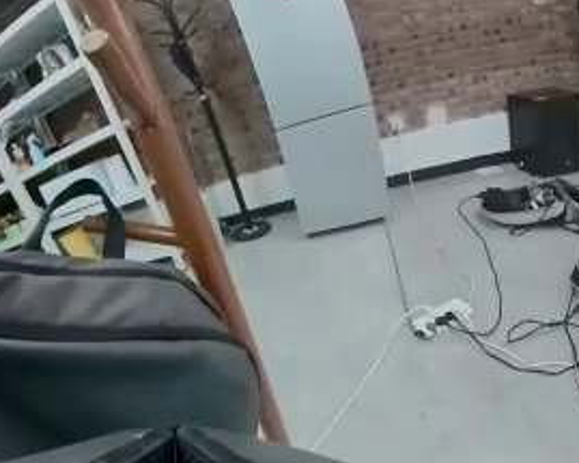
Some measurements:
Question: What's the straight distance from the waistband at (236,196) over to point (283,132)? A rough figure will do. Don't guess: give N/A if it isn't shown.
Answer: N/A

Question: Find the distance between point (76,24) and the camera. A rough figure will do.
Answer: Close to 1.3 m.

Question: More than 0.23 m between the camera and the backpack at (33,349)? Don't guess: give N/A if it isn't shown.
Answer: No.

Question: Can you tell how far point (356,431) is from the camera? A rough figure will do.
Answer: About 0.8 m from the camera.

